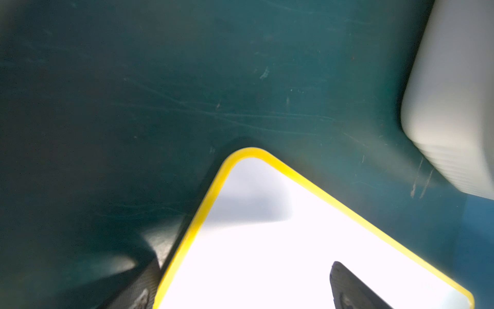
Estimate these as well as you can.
[request] What's the lateral misalignment of the yellow-rimmed whiteboard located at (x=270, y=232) relative to the jaws in millimetres? Reply in plain English.
[reply] The lateral move that lines the hand up with the yellow-rimmed whiteboard is 18mm to the right.
[request] how far ahead along the gripper direction is the yellow-rimmed whiteboard
Measure in millimetres. Reply in plain English.
[reply] Along the tool axis, the yellow-rimmed whiteboard sits beyond the tool tip by 26mm.
